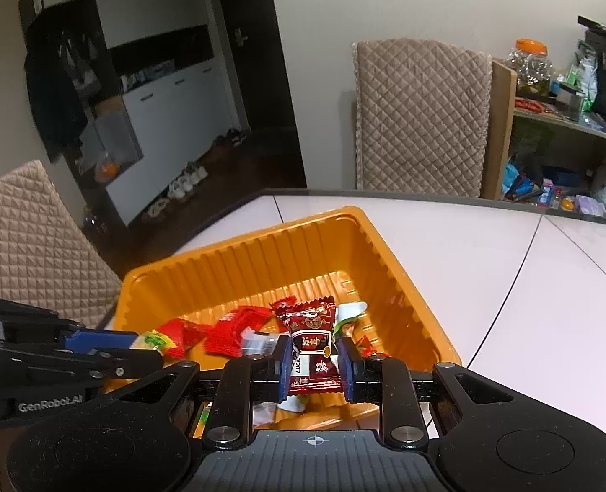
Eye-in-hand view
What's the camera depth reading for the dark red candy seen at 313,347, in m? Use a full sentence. Measured from the camera, the dark red candy seen at 313,347 is 0.13m away.
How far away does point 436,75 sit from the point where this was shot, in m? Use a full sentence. The depth of point 436,75 is 0.79m.
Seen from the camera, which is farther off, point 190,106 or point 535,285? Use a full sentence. Of point 190,106 and point 535,285, the more remote from the camera is point 190,106.
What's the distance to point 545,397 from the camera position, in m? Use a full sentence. In this image, the depth of point 545,397 is roughly 0.19m.
